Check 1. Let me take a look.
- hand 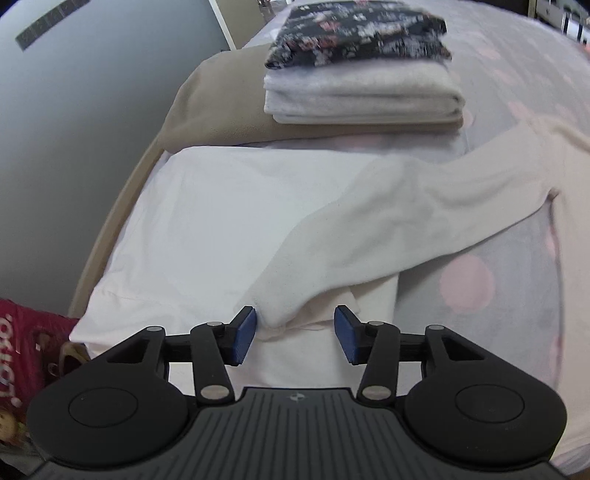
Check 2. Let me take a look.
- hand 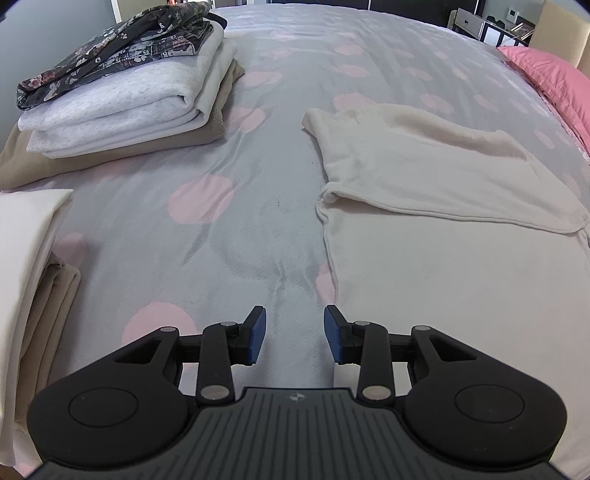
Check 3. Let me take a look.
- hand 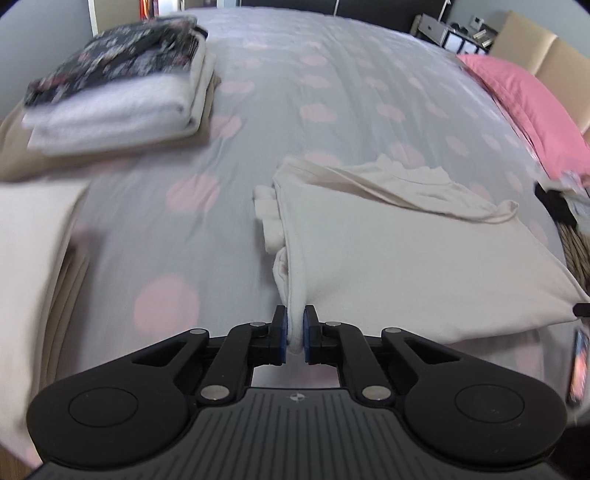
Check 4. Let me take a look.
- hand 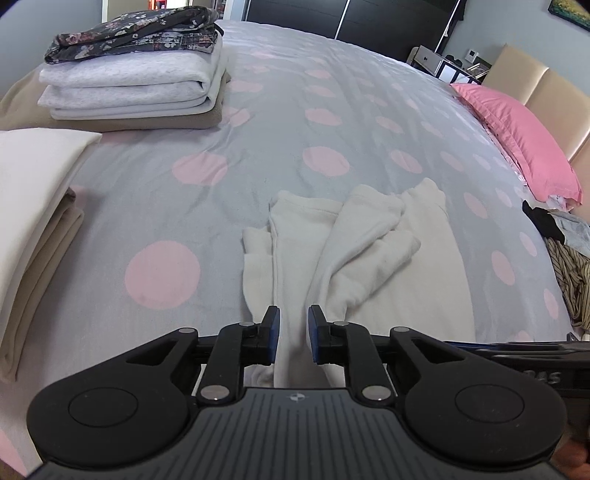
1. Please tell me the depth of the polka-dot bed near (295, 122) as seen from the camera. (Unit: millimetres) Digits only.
456
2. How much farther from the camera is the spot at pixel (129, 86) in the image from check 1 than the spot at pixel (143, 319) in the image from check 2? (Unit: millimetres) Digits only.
816
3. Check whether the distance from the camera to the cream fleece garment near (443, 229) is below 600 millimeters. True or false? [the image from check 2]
True.
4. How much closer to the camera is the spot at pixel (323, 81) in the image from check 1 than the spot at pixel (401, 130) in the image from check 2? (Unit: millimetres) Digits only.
52
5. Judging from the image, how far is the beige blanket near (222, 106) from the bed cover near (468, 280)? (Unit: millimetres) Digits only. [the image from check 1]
481
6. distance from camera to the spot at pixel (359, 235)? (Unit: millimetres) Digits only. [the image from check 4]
231
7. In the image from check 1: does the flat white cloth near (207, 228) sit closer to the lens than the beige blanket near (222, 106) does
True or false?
True.
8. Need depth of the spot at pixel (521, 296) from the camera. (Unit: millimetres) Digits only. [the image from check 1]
246
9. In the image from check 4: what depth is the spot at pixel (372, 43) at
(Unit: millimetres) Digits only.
1906
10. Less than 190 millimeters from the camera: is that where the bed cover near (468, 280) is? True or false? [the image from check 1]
False.
